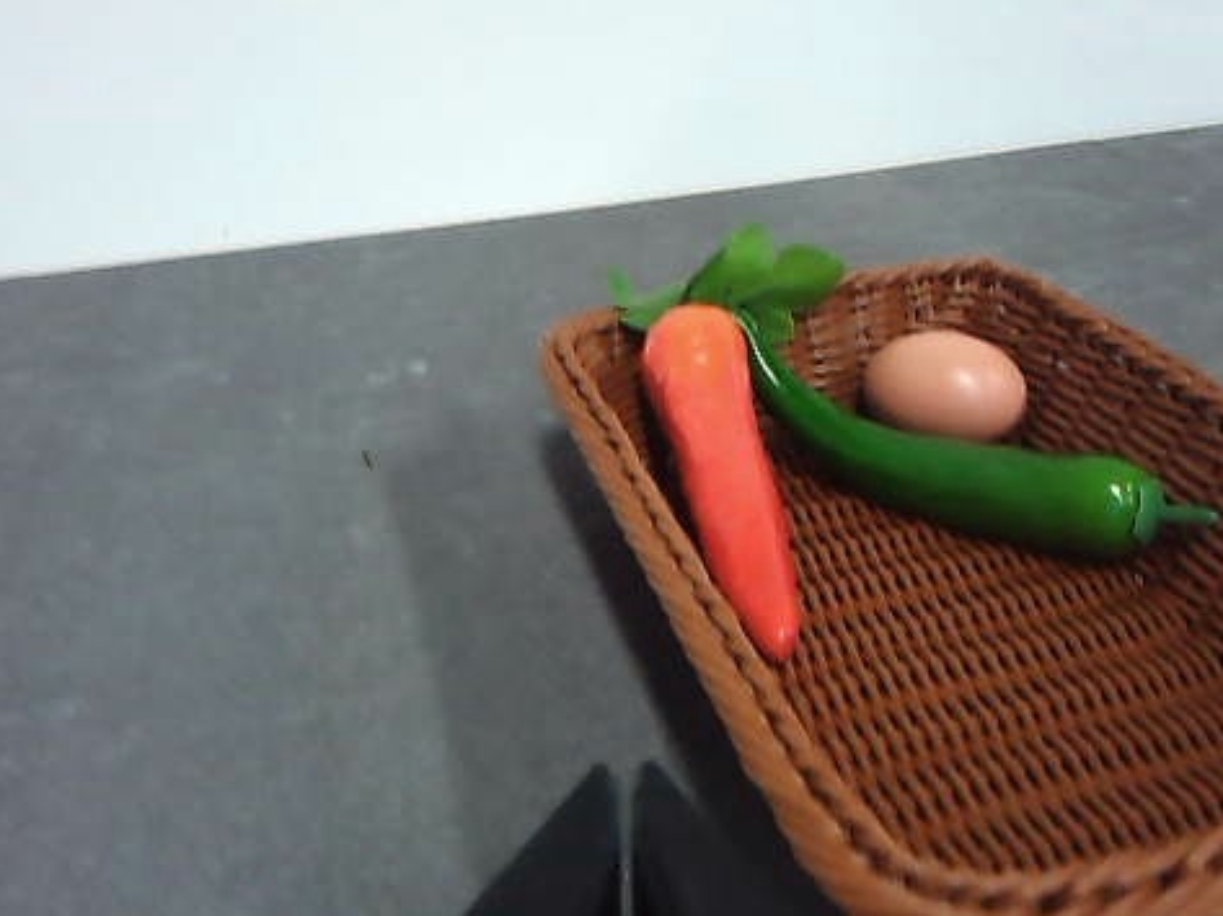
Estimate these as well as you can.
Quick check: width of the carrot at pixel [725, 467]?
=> I'd say 3.0 centimetres.
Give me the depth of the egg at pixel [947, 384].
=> Somewhere near 42.1 centimetres.
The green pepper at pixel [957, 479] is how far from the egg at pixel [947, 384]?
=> Close to 5.3 centimetres.
